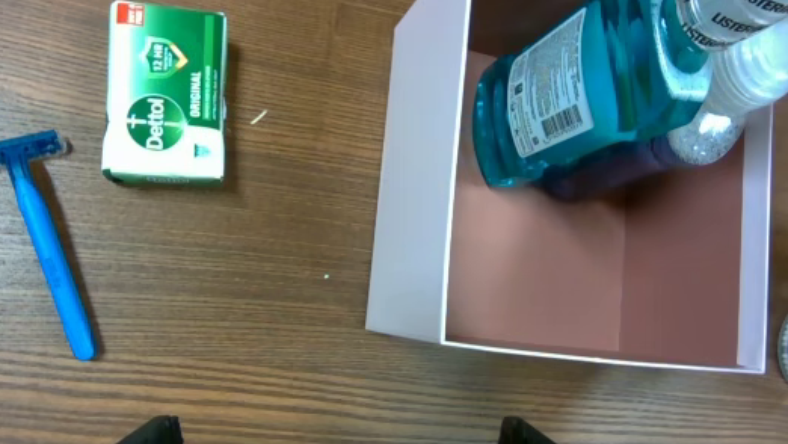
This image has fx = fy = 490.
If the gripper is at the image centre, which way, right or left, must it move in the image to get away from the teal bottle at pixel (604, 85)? left
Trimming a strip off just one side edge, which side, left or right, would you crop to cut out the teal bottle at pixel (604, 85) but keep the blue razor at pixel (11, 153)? right
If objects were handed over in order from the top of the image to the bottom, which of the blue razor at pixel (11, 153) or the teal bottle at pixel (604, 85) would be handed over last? the blue razor
